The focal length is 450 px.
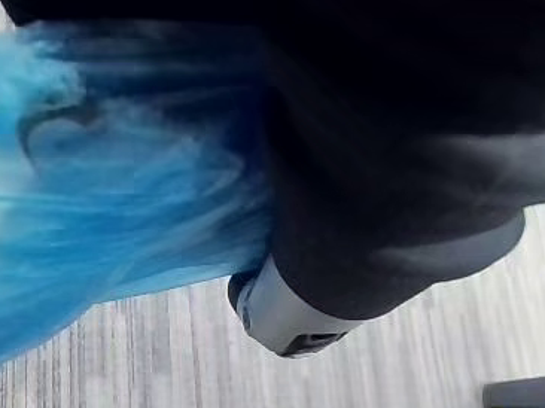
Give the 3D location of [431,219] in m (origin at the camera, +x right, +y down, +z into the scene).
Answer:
(0.027, 0.003, 0.075)

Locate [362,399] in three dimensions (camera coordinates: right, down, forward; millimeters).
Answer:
(211, 459, 998)

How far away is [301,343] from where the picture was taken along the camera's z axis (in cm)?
13.6

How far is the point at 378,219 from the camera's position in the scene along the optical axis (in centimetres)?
7.9

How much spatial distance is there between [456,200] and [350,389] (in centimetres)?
101.9

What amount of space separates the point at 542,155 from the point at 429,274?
0.112 feet

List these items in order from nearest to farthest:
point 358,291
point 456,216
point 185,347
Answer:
point 456,216
point 358,291
point 185,347

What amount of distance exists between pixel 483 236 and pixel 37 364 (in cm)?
67.0

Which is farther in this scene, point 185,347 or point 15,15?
point 185,347

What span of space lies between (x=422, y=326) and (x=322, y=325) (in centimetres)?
127.3

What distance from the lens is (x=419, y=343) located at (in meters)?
1.232

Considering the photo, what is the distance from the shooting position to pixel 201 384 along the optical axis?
0.746 meters

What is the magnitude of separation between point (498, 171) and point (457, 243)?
0.023 metres

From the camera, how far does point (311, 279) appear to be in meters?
0.100

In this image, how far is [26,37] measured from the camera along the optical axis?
83mm

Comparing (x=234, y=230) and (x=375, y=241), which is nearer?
(x=375, y=241)

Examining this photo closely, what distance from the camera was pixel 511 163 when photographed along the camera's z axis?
63mm

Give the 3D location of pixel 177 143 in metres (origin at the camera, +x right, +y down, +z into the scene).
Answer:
(-0.019, -0.012, 0.094)

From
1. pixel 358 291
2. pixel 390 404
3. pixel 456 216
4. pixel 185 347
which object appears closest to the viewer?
pixel 456 216

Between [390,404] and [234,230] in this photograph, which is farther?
[390,404]

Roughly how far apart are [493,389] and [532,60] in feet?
5.385

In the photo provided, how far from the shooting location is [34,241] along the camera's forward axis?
0.098 meters

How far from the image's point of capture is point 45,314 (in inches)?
4.57
